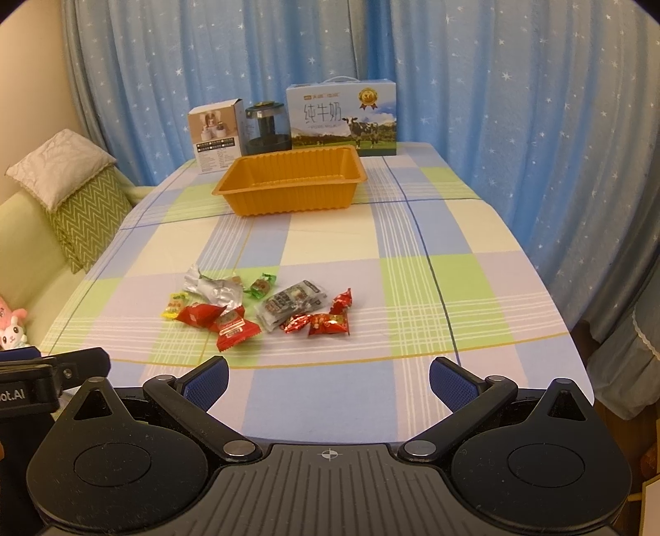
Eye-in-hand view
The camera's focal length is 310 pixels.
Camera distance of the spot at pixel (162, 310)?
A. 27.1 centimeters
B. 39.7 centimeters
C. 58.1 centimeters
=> B
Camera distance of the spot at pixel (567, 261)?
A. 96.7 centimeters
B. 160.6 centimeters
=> A
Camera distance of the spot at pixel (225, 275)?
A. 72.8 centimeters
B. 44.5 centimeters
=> B
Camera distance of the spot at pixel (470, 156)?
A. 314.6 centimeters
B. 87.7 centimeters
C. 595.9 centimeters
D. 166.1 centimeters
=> B
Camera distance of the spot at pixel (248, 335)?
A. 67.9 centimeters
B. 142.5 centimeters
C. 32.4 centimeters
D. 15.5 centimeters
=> C
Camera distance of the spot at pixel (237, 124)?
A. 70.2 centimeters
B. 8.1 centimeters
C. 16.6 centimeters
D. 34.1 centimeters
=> A
